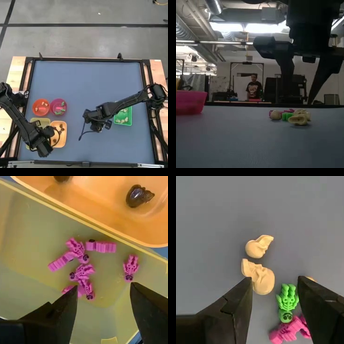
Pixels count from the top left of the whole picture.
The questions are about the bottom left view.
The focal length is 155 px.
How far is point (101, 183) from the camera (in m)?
0.153
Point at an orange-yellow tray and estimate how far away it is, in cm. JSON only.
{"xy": [113, 208], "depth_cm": 16.0}
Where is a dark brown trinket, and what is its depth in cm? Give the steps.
Position in the image: (139, 196)
Endpoints: (128, 191), (146, 203)
Apparent span = sqrt((146 - 128)^2 + (203 - 191)^2) = 22 px
Physical span ≈ 2.0 cm
Depth = focal length * physical span / apparent span = 155 * 2.0 / 22 = 14.1 cm
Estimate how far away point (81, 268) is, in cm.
18.8
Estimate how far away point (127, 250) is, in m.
0.183
